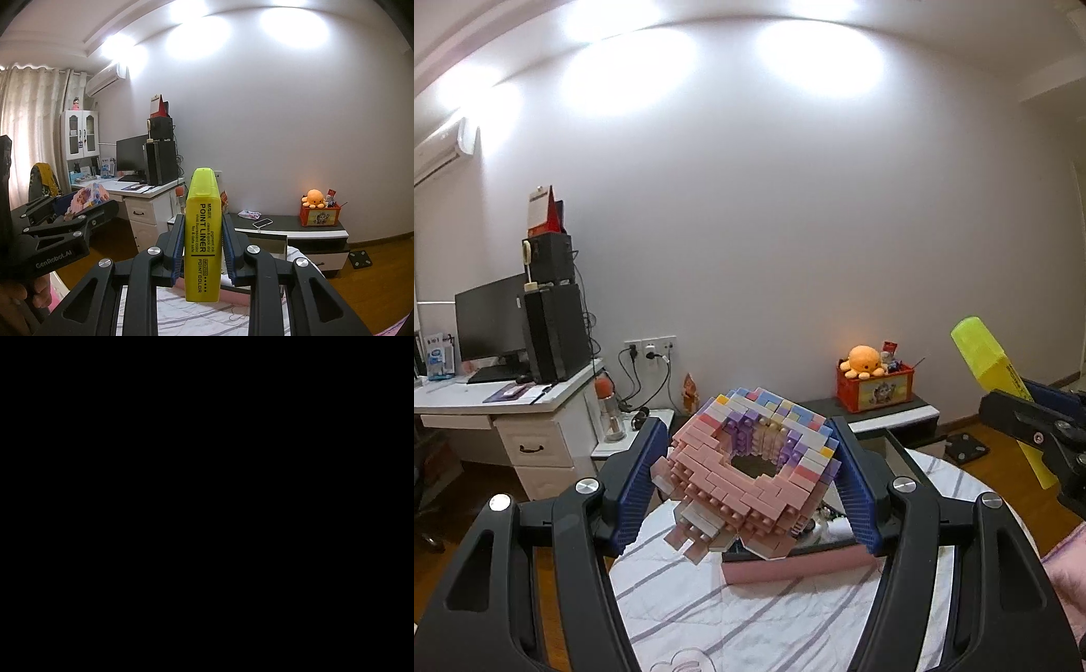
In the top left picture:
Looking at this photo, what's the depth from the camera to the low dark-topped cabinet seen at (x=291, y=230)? around 1.05 m
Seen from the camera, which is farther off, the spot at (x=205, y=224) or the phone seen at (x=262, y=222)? the phone seen at (x=262, y=222)
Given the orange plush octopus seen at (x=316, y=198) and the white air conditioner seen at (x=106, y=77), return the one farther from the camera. the white air conditioner
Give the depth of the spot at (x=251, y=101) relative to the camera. around 1.29 m
